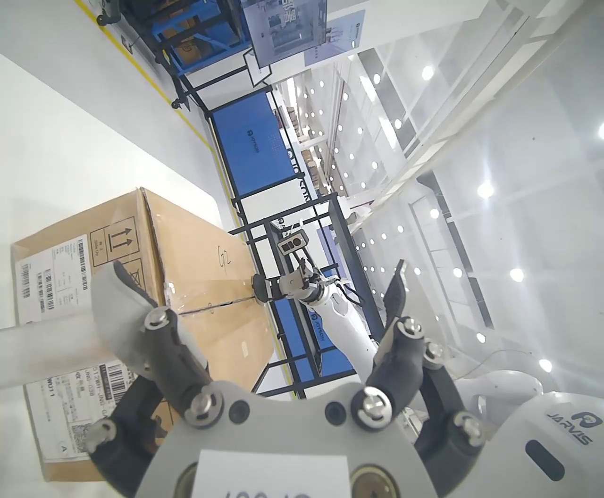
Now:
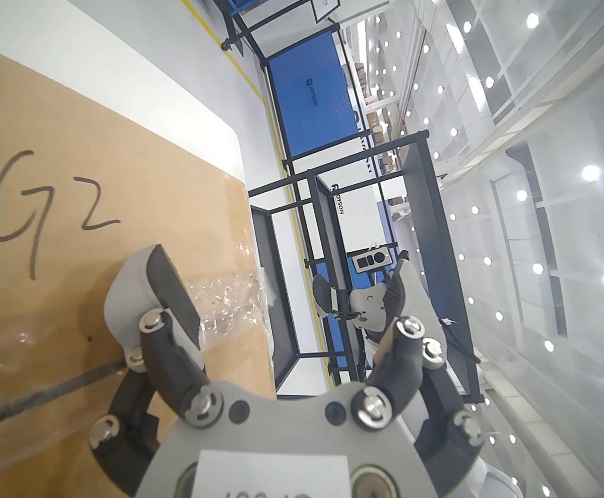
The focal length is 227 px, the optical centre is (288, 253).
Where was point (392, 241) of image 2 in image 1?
[333, 262]
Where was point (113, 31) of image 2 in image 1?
[85, 104]
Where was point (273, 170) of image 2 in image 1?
[224, 209]
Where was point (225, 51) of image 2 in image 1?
[175, 109]
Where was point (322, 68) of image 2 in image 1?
[261, 121]
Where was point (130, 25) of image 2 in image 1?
[97, 97]
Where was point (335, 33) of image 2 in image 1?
[269, 92]
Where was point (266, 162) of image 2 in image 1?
[218, 203]
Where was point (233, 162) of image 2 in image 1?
[216, 221]
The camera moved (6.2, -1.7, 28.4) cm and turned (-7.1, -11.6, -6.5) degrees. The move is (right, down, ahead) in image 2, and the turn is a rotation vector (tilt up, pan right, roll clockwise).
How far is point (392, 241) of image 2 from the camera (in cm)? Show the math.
Same point in image 1: (333, 262)
Lens distortion: small
Corrected for the turn = (333, 262) rotated by (7.1, 11.6, 6.5) degrees = (384, 242)
Disparity in x = 384 − 392 = -8 px, too small to triangulate
Estimated depth ≈ 266.4 cm
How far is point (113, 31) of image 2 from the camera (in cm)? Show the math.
Same point in image 1: (85, 104)
Lens distortion: too large to triangulate
Estimated depth ≈ 100.7 cm
